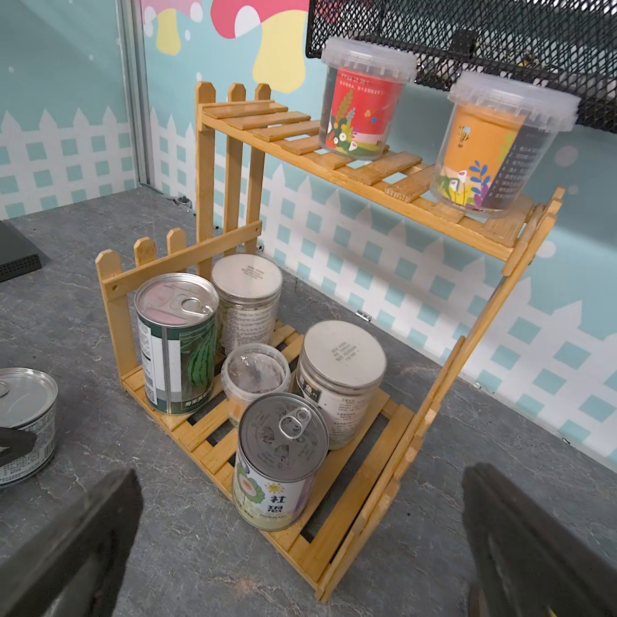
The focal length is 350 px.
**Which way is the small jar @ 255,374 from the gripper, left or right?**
left

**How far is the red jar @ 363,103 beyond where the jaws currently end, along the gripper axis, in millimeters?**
217 mm

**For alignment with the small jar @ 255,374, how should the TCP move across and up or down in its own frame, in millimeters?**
49 mm to the left and 134 mm down

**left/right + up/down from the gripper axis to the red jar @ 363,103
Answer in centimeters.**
4.3 cm to the right and 9.4 cm up

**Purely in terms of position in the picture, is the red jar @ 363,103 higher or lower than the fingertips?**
higher

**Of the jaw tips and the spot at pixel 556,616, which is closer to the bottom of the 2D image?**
the spot at pixel 556,616

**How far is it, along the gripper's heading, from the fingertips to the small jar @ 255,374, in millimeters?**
222 mm

